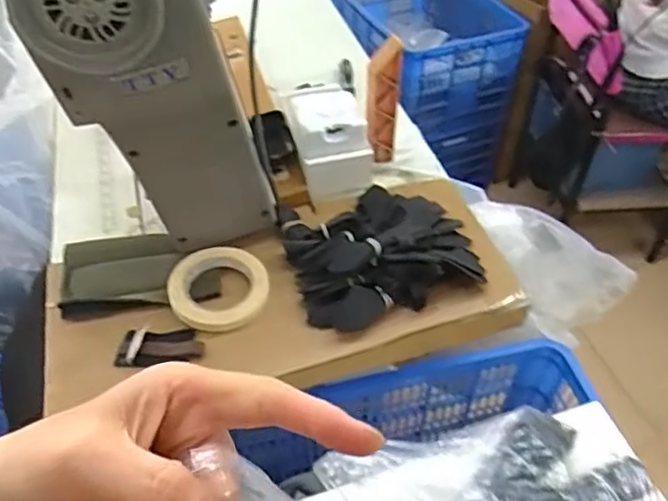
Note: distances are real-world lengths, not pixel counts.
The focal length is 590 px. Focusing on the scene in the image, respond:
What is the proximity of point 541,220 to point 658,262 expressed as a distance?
3.251 feet

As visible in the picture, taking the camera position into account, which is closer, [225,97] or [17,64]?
[225,97]

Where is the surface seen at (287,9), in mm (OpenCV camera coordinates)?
(-84, -436, 1077)

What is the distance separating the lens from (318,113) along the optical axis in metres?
0.80

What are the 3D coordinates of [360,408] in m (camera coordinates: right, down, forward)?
(0.040, 0.236, 0.882)

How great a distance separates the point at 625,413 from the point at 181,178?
132.2 cm

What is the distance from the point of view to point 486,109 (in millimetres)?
1652

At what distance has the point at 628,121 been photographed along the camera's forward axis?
135.3 centimetres

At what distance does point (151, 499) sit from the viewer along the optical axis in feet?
0.62

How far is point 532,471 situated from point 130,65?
481 millimetres

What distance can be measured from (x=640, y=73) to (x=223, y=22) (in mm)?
899

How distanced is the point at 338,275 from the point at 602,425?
328 millimetres

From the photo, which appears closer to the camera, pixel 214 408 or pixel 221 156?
pixel 214 408

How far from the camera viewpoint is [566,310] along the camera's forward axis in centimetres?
92.4

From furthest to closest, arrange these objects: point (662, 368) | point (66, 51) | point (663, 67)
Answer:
point (662, 368), point (663, 67), point (66, 51)

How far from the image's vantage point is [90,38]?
1.613ft

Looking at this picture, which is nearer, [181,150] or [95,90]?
[95,90]

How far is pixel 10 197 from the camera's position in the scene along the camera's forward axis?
0.93 metres

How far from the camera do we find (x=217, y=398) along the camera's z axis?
220mm

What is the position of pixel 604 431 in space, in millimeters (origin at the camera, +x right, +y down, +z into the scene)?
(288, 192, 613)

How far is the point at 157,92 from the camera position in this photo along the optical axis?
1.836ft

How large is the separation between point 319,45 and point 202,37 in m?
0.66

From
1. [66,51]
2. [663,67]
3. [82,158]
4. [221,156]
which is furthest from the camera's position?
[663,67]
